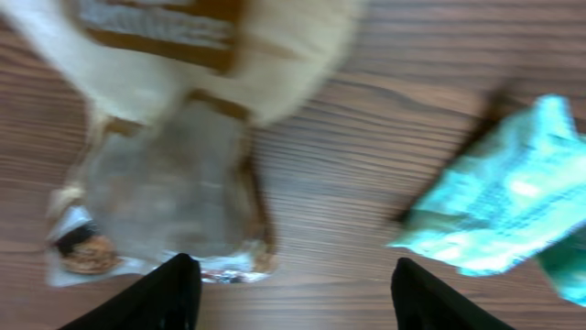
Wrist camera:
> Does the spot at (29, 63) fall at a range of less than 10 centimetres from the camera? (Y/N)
N
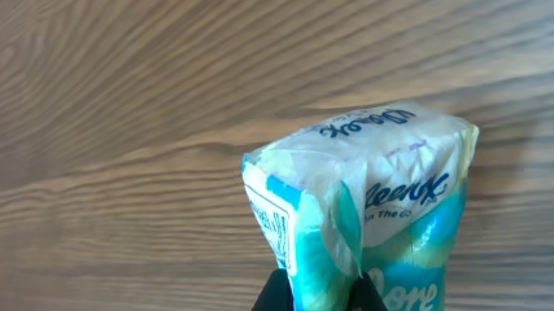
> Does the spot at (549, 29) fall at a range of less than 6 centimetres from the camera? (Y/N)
N
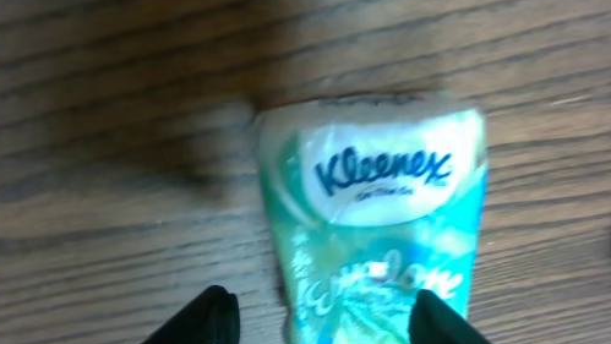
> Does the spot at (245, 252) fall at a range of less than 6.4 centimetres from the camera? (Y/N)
N
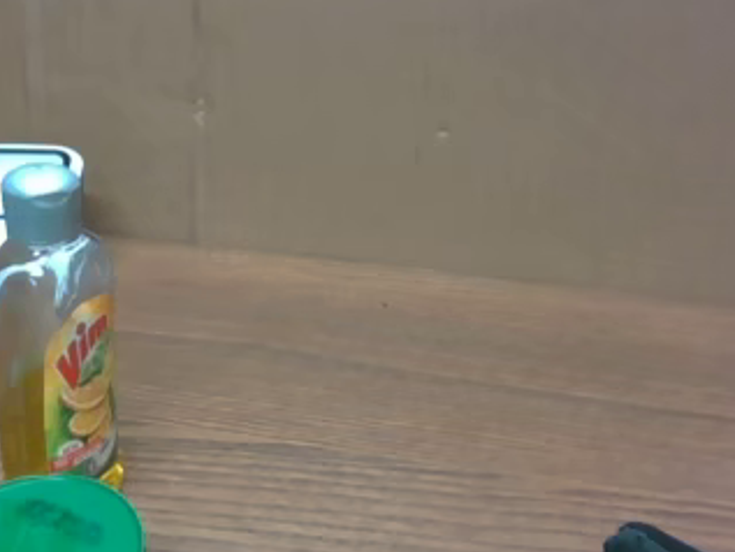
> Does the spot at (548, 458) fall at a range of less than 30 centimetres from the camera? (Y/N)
N
